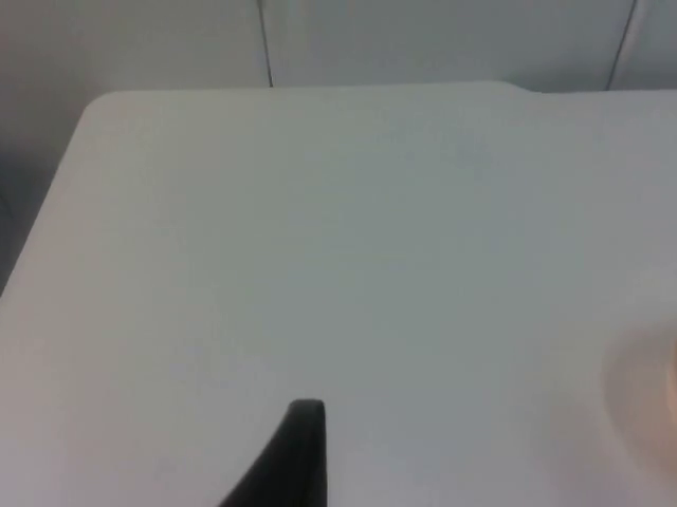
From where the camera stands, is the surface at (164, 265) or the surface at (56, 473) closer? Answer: The surface at (56, 473)
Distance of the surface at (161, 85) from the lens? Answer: 30.0in
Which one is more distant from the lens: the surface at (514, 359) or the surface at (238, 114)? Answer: The surface at (238, 114)
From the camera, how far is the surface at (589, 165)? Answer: 26.0in
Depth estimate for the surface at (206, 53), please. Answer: 28.8in
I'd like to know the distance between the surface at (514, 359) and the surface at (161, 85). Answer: 20.2in
